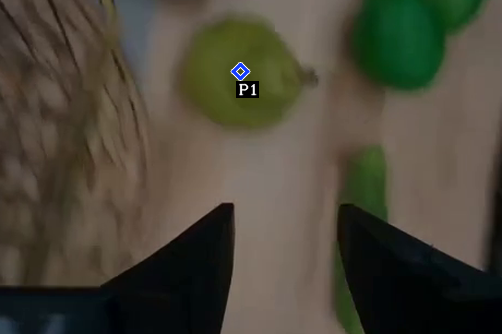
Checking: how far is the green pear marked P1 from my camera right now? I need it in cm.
20.6

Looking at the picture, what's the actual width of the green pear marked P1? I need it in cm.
7.6

